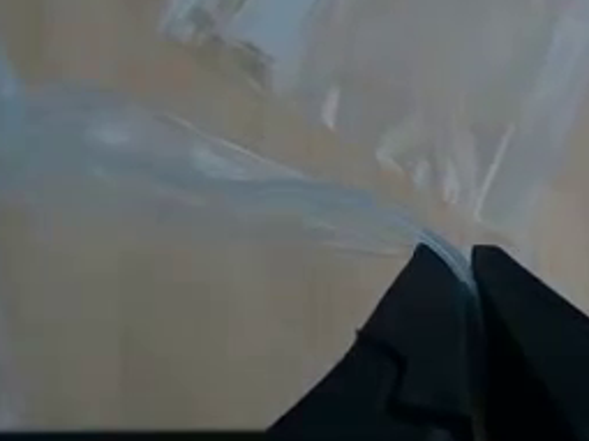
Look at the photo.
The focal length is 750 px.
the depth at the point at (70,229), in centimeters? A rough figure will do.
23
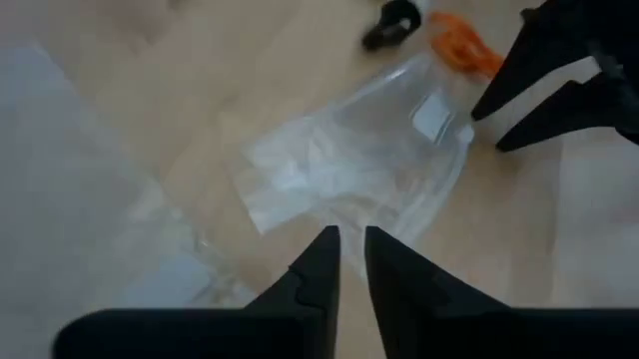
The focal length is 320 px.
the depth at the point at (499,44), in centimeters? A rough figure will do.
31
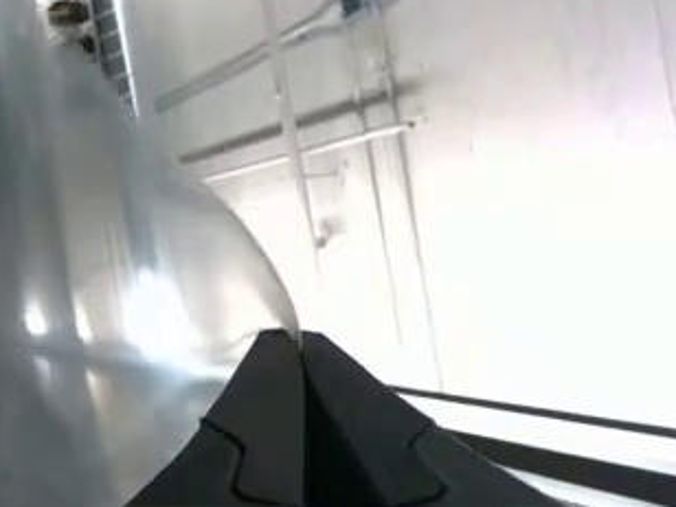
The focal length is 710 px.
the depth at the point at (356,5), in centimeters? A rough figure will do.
299
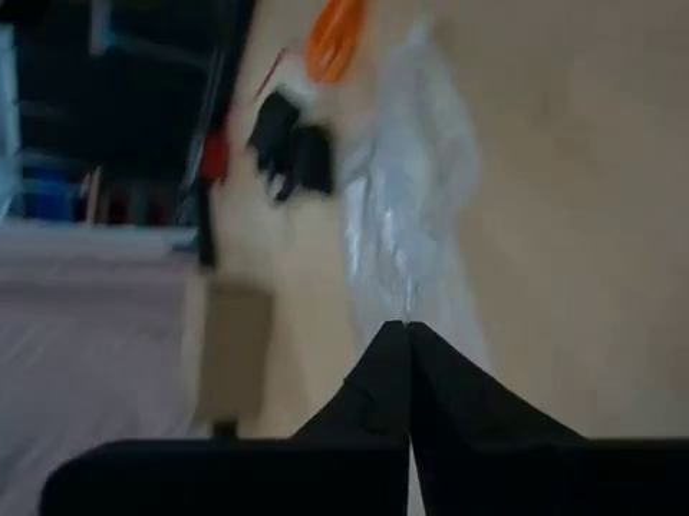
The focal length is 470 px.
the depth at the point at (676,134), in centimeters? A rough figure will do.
10
